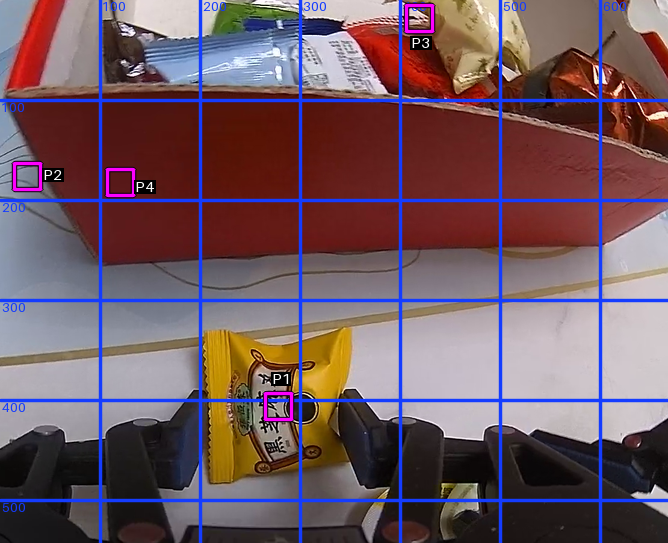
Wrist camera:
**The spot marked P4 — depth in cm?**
11.0

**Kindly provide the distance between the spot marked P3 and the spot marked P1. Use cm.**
24.6

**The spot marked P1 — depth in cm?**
13.9

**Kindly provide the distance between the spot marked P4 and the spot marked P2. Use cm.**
10.6

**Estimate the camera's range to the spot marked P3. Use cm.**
25.2

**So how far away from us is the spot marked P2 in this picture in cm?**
17.1

